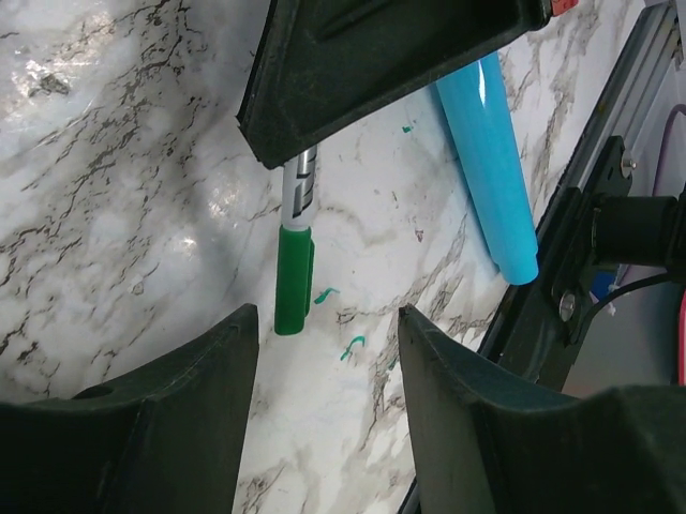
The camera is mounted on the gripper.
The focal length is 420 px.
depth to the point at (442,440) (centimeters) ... 7.6
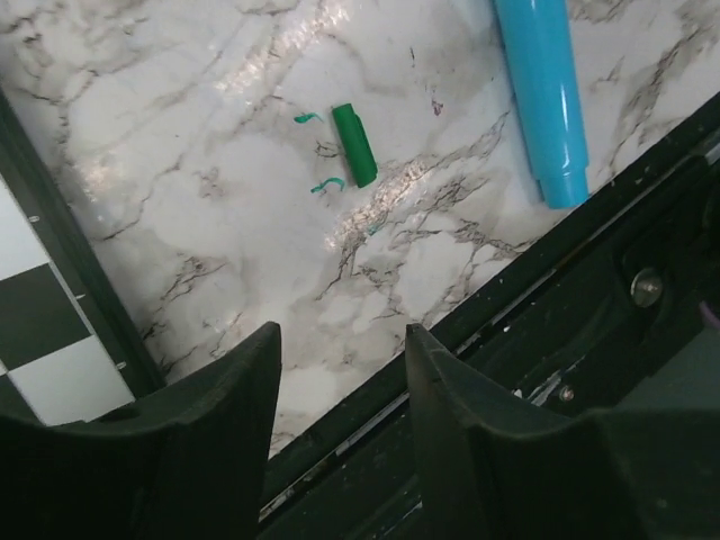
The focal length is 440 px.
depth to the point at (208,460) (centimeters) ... 7.7
